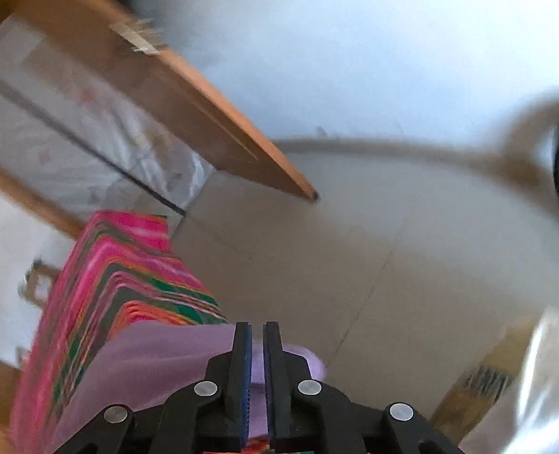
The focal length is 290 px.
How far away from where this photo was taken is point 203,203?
6.029 feet

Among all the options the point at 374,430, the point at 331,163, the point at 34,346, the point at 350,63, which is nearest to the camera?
the point at 374,430

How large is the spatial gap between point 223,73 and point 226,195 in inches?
29.33

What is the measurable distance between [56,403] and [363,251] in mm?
915

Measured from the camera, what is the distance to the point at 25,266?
3.641 ft

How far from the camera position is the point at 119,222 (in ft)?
2.000

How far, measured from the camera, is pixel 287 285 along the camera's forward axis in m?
1.076

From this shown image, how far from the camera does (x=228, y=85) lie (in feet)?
4.040

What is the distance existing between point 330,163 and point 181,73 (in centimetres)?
73.6

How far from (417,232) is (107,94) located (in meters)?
1.828

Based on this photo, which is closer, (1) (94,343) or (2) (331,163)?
(1) (94,343)

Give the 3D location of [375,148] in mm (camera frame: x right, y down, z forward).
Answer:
(389, -319, 1107)

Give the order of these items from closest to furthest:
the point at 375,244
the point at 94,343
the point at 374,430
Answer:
the point at 374,430 → the point at 94,343 → the point at 375,244

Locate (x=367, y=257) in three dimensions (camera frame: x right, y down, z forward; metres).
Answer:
(0.287, 0.095, 0.920)

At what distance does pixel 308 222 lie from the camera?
1166mm

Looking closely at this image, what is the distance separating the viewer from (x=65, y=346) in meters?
0.309

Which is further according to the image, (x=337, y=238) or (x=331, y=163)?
(x=331, y=163)

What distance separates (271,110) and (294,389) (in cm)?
134.5

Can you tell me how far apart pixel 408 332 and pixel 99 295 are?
74.0 centimetres

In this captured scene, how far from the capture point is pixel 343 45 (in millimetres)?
729

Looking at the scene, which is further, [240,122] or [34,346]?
[240,122]

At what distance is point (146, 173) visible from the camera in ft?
5.757

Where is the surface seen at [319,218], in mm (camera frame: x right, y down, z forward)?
(158, -34, 1142)
